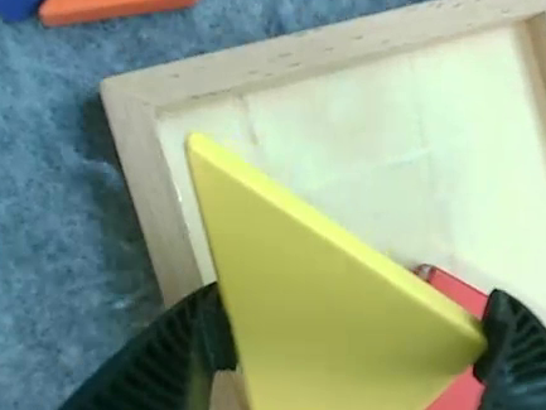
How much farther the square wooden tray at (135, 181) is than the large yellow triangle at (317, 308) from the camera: 2.3 centimetres.
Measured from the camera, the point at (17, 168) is 13.1 centimetres away.
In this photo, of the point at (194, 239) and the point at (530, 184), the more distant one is the point at (530, 184).
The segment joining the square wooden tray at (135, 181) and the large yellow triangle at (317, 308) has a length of 5.1 centimetres.
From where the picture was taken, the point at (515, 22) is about 14.9 centimetres away.
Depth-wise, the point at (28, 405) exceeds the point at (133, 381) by 3.8 centimetres.
